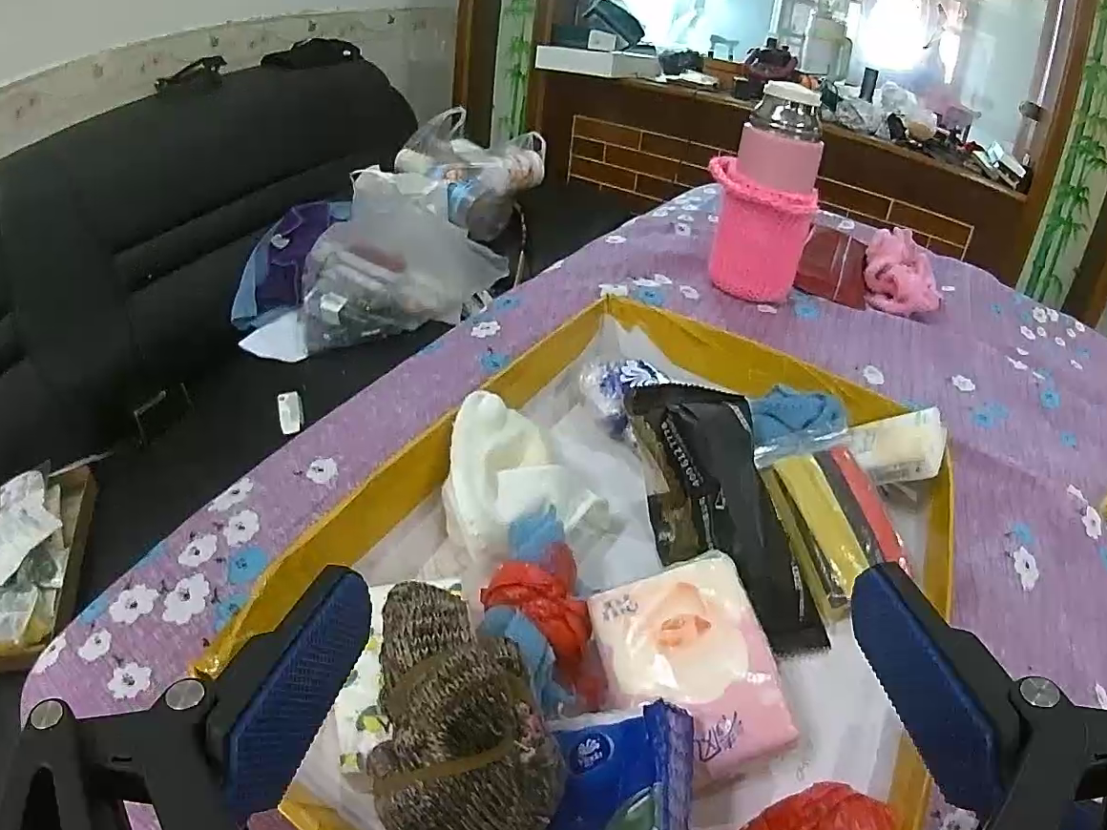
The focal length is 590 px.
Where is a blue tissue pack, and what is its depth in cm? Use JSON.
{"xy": [612, 824], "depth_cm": 12.9}
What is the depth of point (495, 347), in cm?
37.5
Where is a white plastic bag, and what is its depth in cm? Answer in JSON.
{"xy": [498, 470], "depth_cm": 24.0}
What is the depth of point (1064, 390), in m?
0.46
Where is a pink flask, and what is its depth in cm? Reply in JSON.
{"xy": [783, 127], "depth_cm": 42.0}
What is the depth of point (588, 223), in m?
1.24
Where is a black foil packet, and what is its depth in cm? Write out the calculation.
Pixel: (707, 491)
Edge pixels: (655, 543), (773, 502)
Size in pixels = sqrt((773 - 655)^2 + (543 - 502)^2) = 125 px
Real size ≈ 5.7 cm
Depth = focal length * real size / size in pixels = 590 * 5.7 / 125 = 26.9 cm
